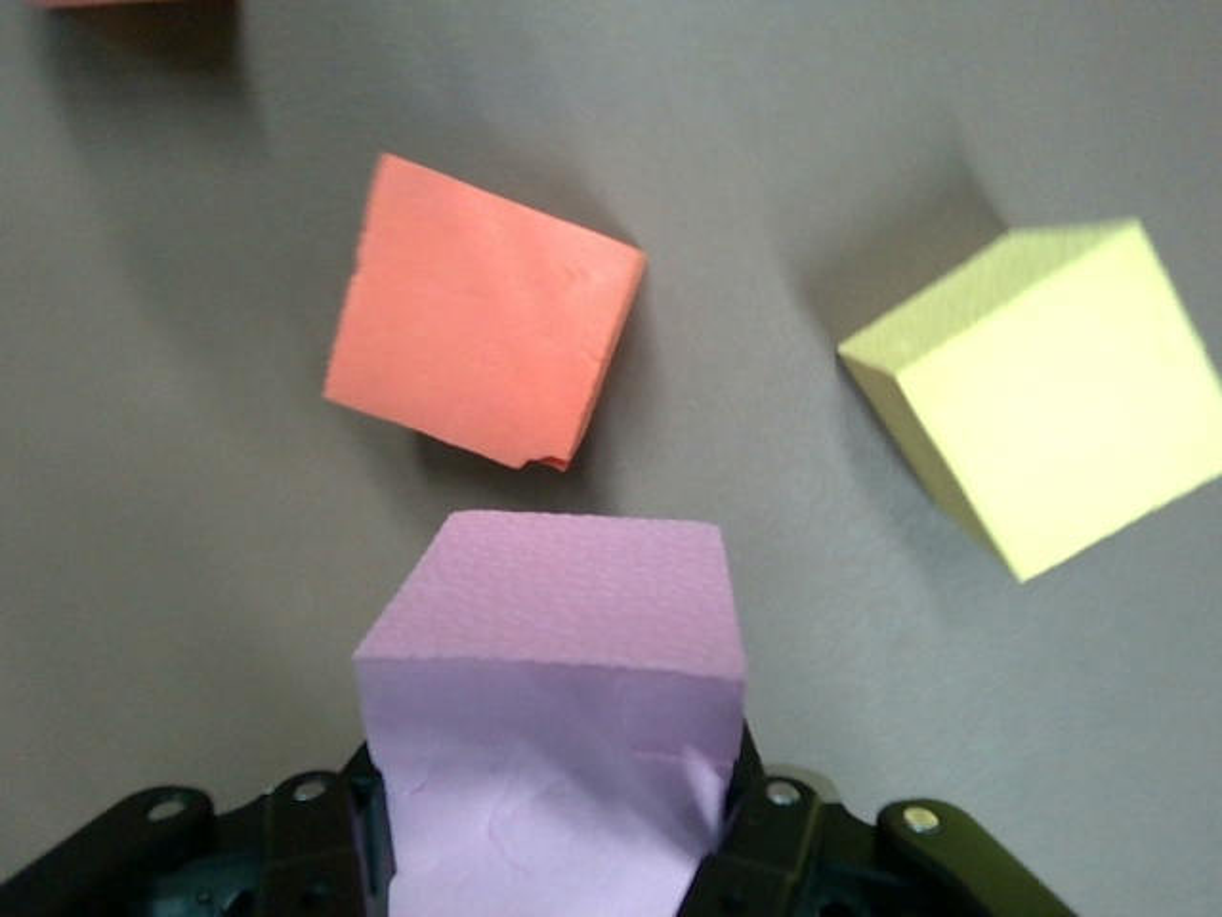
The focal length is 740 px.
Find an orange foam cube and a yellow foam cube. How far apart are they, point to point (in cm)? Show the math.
Orange foam cube: pixel (485, 310), depth ≈ 17.1 cm
Yellow foam cube: pixel (1045, 390), depth ≈ 16.9 cm
Difference in the image plane ≈ 13.0 cm
Depth difference = 17.1 - 16.9 = 0.2 cm
Straight-line distance = √(difference in the image plane² + depth difference²) = √(13.0² + 0.2²) = 13.0 cm
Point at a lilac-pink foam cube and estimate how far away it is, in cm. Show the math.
Position in the image: (554, 669)
Edge pixels: (363, 714), (741, 714)
Size in the image = 741 - 363 = 378 px
Actual size ≈ 5.8 cm
Distance = focal length · actual size / size in the image = 740 · 5.8 / 378 = 11.4 cm
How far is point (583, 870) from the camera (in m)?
0.123
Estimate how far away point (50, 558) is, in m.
0.259
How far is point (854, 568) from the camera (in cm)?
24.5
